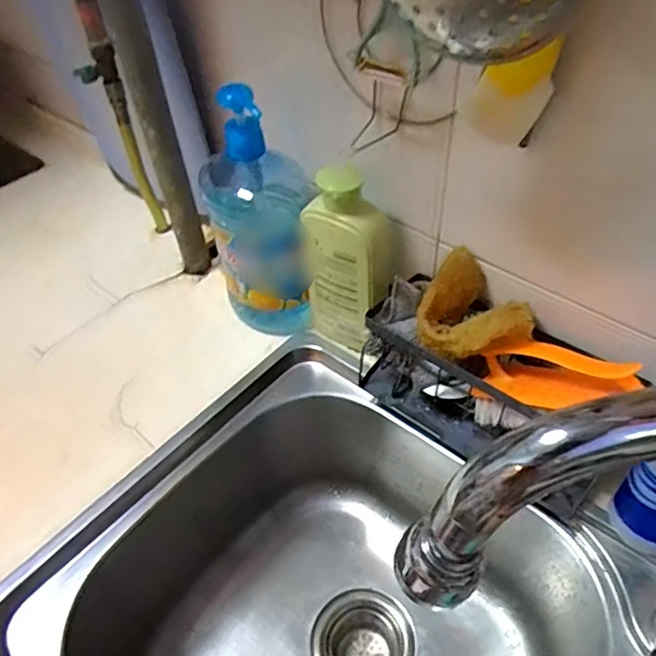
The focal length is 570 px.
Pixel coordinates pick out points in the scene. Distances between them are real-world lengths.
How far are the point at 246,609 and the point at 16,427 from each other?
0.322m

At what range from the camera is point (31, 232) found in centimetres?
81.0

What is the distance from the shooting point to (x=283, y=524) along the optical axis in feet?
2.265

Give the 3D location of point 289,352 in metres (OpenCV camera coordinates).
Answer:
(-0.042, 0.027, 0.633)

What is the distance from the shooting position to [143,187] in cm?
71.9

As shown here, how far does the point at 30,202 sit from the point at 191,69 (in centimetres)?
39.8

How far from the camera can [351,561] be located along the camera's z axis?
703 mm

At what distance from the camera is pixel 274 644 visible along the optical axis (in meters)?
0.629

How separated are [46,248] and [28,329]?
0.549 ft

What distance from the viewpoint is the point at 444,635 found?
62.1 centimetres

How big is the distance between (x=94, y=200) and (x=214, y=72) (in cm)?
31.9

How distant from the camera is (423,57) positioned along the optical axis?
0.425 meters

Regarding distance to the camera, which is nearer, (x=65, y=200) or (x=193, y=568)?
(x=193, y=568)

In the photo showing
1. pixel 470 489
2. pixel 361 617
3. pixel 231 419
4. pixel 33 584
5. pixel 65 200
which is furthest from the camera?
pixel 65 200

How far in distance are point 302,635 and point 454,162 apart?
1.718 feet

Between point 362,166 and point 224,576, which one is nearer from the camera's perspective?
point 362,166

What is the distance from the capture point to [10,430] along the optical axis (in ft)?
1.955

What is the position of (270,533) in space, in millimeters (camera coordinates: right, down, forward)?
(-69, 246, 683)

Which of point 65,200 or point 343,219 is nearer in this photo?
point 343,219

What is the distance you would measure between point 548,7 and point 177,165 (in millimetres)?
450

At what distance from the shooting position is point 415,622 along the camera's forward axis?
634mm

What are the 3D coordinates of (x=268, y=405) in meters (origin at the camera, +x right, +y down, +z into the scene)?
(-0.064, 0.083, 0.615)

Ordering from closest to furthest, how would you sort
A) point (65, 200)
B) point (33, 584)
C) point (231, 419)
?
point (33, 584) < point (231, 419) < point (65, 200)
